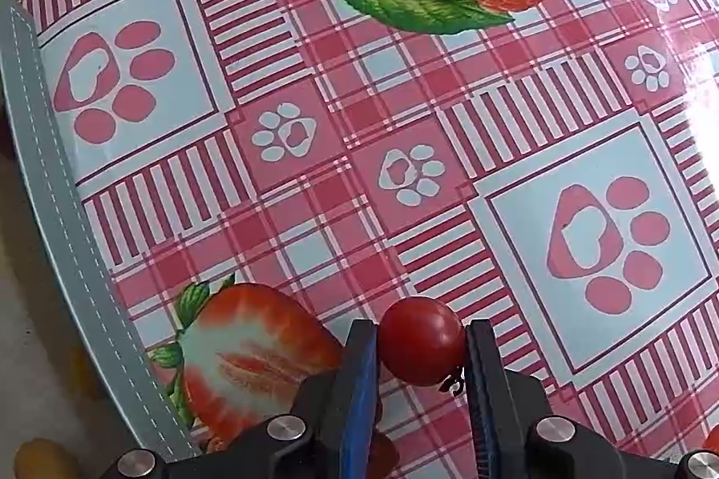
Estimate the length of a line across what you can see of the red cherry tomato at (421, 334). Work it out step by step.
True span ≈ 2.2 cm
Endpoints: (421, 296), (421, 385)
Span in the image = 385 - 296 = 89 px
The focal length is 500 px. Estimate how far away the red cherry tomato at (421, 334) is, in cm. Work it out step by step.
Distance from the camera = focal length · true span / span in the image = 500 · 2.2 / 89 = 12.4 cm
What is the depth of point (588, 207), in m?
0.154
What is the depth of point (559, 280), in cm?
14.8
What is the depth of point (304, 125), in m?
0.146
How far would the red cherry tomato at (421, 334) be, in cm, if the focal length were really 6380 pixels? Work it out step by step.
Distance from the camera = focal length · true span / span in the image = 6380 · 2.2 / 89 = 157.7 cm
